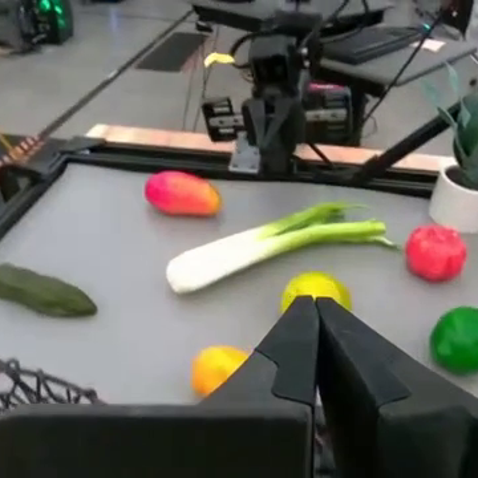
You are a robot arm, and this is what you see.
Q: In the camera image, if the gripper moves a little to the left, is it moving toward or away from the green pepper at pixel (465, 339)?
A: away from
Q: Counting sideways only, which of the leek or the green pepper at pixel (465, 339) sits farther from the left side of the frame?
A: the green pepper
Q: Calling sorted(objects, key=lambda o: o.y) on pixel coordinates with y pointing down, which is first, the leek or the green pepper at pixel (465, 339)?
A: the leek
